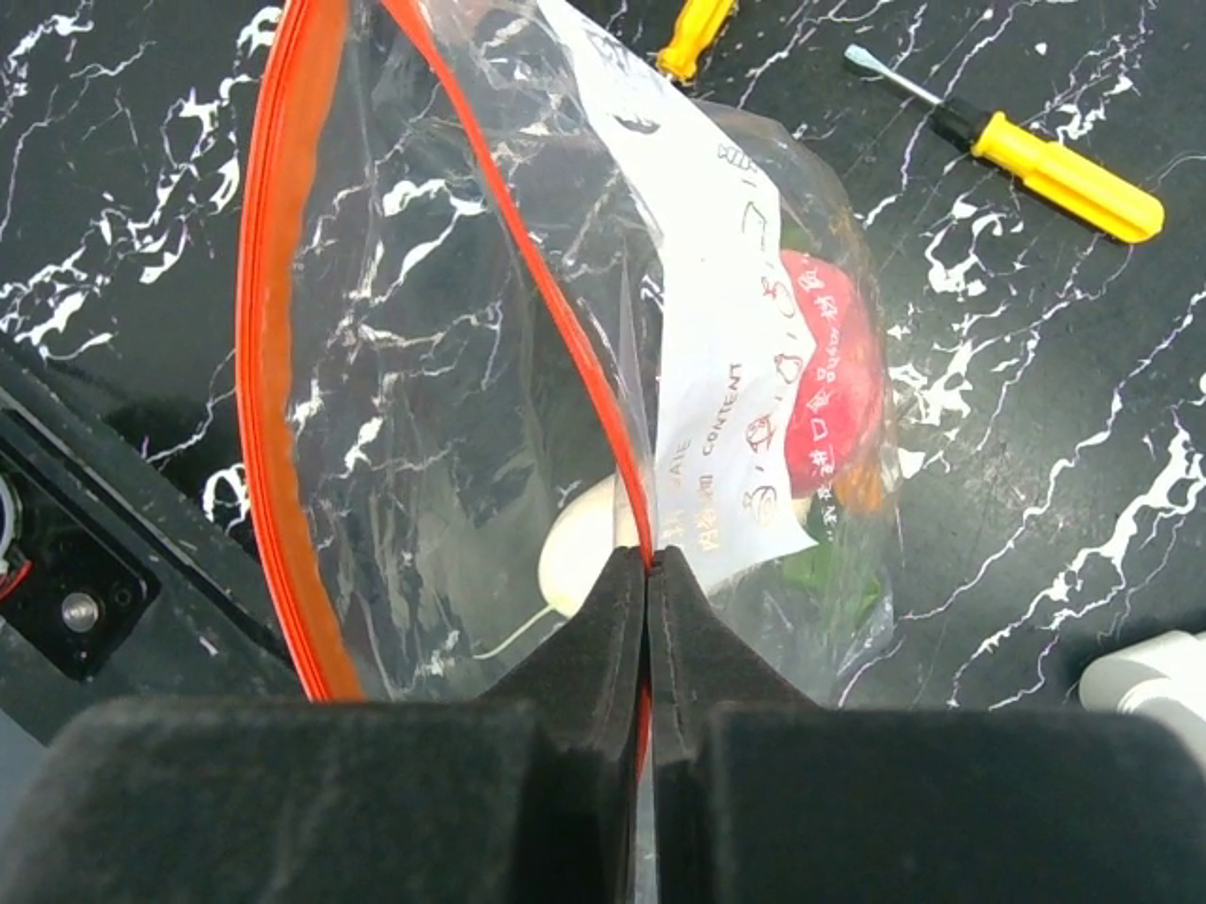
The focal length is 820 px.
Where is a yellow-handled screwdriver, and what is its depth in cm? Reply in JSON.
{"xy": [1041, 161], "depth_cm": 33.3}
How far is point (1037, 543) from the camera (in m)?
0.357
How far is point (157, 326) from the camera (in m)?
0.406
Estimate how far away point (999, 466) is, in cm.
35.7
